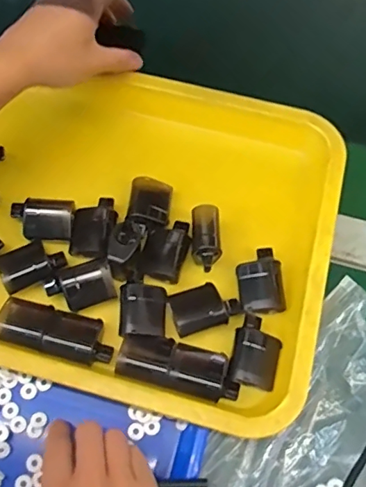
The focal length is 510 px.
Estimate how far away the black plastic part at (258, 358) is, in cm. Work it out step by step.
Edges: (259, 317), (245, 385)
Physical size ≈ 5.5 cm
Size in the image = √((259 − 245)² + (385 − 317)²) = 69 px
Distance from the camera = focal length × physical size / size in the image = 510 × 5.5 / 69 = 40.7 cm
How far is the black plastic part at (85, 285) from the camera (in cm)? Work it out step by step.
Edges: (47, 294), (111, 271)
Physical size ≈ 5.7 cm
Size in the image = √((111 − 47)² + (294 − 271)²) = 68 px
Distance from the camera = focal length × physical size / size in the image = 510 × 5.7 / 68 = 42.8 cm
